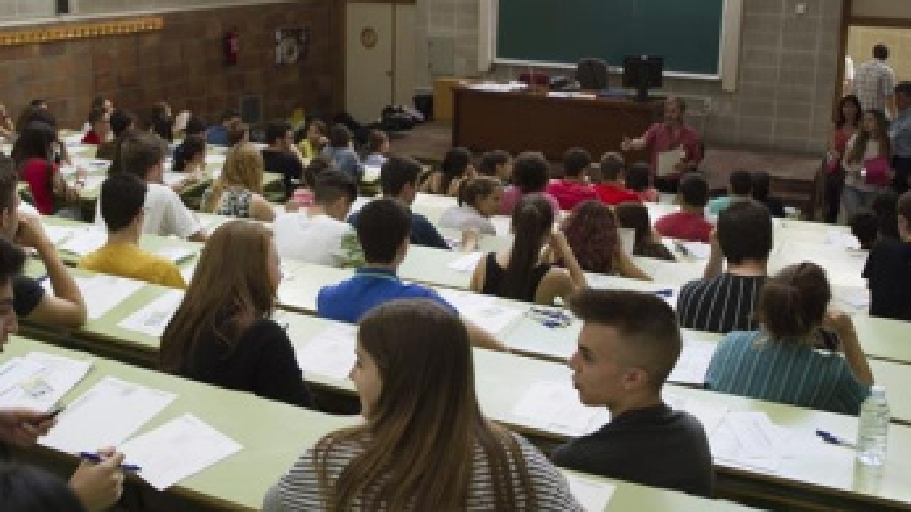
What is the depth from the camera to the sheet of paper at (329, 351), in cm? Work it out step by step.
Edges: (296, 351), (354, 351)
Actual size across the line of sight ~ 19.9 cm
Size in pixels = 354 - 296 = 58 px
Focal length ~ 1130 px
Distance = focal length * actual size / size in pixels = 1130 * 19.9 / 58 = 387.7 cm
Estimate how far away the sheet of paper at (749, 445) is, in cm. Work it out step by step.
Edges: (710, 441), (786, 441)
Actual size across the line of sight ~ 21.4 cm
Size in pixels = 786 - 710 = 76 px
Distance = focal length * actual size / size in pixels = 1130 * 21.4 / 76 = 318.2 cm
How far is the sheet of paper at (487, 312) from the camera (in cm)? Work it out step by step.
Edges: (437, 290), (523, 315)
Actual size across the line of sight ~ 34.9 cm
Size in pixels = sqrt((523 - 437)**2 + (315 - 290)**2) = 90 px
Distance = focal length * actual size / size in pixels = 1130 * 34.9 / 90 = 438.2 cm
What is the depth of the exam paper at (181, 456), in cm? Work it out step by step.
Edges: (120, 450), (242, 447)
Actual size across the line of sight ~ 32.2 cm
Size in pixels = sqrt((242 - 120)**2 + (450 - 447)**2) = 122 px
Distance = focal length * actual size / size in pixels = 1130 * 32.2 / 122 = 298.2 cm
